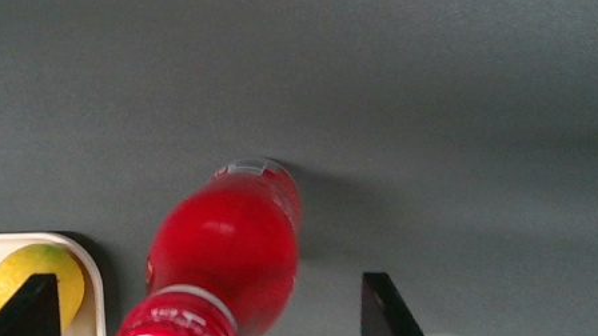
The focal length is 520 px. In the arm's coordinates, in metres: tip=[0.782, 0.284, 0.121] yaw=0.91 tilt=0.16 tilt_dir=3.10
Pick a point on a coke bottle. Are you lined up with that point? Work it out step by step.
Coke bottle: pixel (224, 254)
Going straight down, the gripper lands at: (204, 282)
Offset right in the image ~ 0.007 m
Offset up in the image ~ 0.011 m
Image right, in the arm's axes = (cos(yaw), sin(yaw)) = (cos(0.91), sin(0.91)) = (0.614, 0.790)
Image up, in the arm's axes = (-sin(yaw), cos(yaw)) = (-0.790, 0.614)
Move = offset right * image right + offset up * image up = 0.007 * (0.614, 0.790) + 0.011 * (-0.790, 0.614) = (-0.004, 0.012) m
Goal = tip + move = (0.782, 0.284) + (-0.004, 0.012) = (0.778, 0.296) m
Length of the move = sqrt((-0.004)**2 + 0.012**2) = 0.013 m
Lined up (within 0.02 m)? 0.013 < 0.02, so yes
